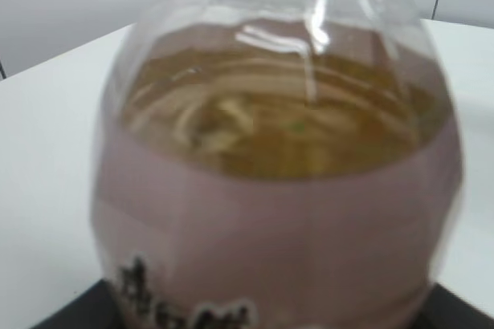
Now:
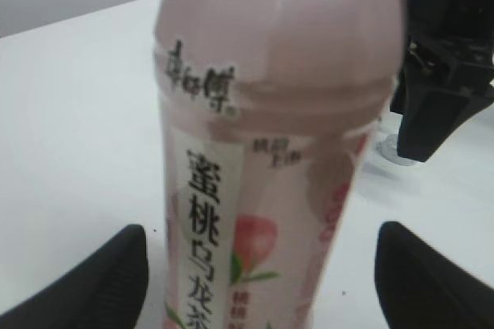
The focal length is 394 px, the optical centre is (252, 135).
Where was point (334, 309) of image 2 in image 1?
out of view
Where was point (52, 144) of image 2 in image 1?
[56, 217]
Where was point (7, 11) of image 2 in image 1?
[9, 52]
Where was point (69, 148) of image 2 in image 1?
[74, 221]
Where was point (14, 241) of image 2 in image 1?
out of view
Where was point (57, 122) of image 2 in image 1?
[61, 188]
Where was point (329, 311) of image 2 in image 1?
out of view
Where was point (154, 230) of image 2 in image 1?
hidden
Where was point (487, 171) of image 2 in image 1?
out of view
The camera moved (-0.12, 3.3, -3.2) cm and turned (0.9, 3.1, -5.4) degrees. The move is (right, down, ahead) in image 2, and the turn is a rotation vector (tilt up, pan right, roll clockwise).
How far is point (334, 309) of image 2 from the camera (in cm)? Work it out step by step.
Same point in image 1: out of view, so can't triangulate
Depth by eye ≈ 17.8 cm
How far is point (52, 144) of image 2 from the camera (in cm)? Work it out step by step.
Same point in image 1: (56, 217)
Lens distortion: small
With the camera's turn undone = (56, 217) rotated by (-0.9, -3.1, 5.4) degrees = (21, 206)
Shift in y = 206 − 144 = 62 px
Pixels from centre = 206 − 135 = 71 px
Depth = (focal length × move down − pixels from centre × move ahead) / shift = (394 × 3.3 − 71 × (-3.2)) / 62 = (1300.2 − (-227.2)) / 62 = 1527.4 / 62 = 24.6 cm
